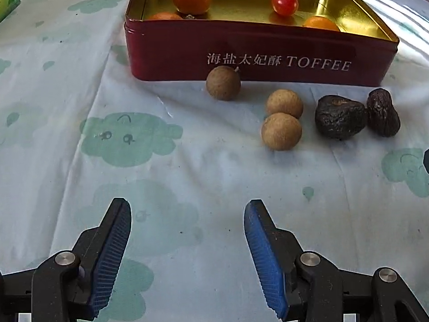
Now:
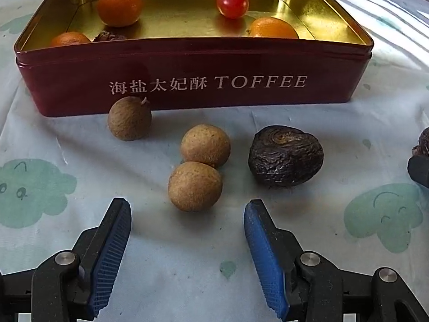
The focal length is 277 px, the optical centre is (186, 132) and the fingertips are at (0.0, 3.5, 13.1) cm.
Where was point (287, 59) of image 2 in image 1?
[337, 46]
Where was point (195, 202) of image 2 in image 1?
[286, 140]
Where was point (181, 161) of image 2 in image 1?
[268, 114]
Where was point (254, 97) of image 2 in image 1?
[312, 76]
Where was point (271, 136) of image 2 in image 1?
[331, 100]
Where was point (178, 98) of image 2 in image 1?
[258, 72]
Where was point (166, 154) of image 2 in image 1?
[253, 112]
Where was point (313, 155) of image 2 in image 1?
[362, 113]
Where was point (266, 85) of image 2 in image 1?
[322, 66]
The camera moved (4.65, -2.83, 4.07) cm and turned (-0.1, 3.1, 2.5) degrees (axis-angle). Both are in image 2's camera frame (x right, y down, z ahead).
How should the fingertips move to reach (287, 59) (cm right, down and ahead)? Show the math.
Same point in image 1: (337, 46)
Lens distortion: too large to triangulate
Depth ≈ 15.1 cm
Right of the camera ≈ 5.9 cm
Down from the camera ≈ -4.3 cm
From the fingertips = (right, down, depth) - fingertips = (5.9, -4.3, 15.1) - (0.0, 3.5, 13.1) = (5.9, -7.8, 2.0) cm
If I closed now, would that point be between the fingertips? no
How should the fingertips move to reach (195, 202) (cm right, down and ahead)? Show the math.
Same point in image 1: (286, 140)
Lens distortion: too large to triangulate
Depth ≈ 11.9 cm
Right of the camera = (x - centre x) · depth / focal length = (195 - 186) · 11.9 / 277 = 0.4 cm
Down from the camera = (y - centre y) · depth / focal length = (202 - 132) · 11.9 / 277 = 3.0 cm
From the fingertips = (right, down, depth) - fingertips = (0.4, 3.0, 11.9) - (0.0, 3.5, 13.1) = (0.4, -0.5, -1.2) cm
If I closed now, would that point be between the fingertips? yes
